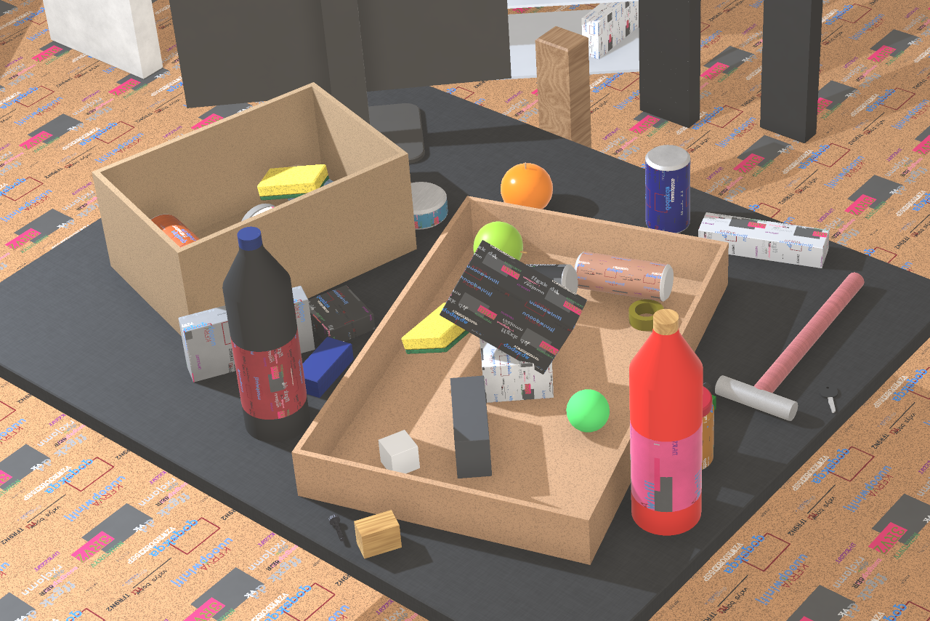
Can you tell how far the surface at (917, 99) is from the camera? (Unit: m) Tell me briefly. -> About 4.68m.
Can you tell how far the box seen at (767, 239) is from the camera? (Unit: m) Tell me briefly. -> About 3.01m.
Can you tell how far the can seen at (624, 276) is from the camera? (Unit: m) Tell me briefly. -> About 2.92m.
Can you tell how far the key seen at (829, 395) is from the camera? (Unit: m) Tell me briefly. -> About 2.78m.
Can you tell how far the surface at (238, 106) is from the camera? (Unit: m) Tell me briefly. -> About 4.84m.
Can you tell how far the surface at (220, 166) is from the camera? (Unit: m) Tell me briefly. -> About 3.14m.
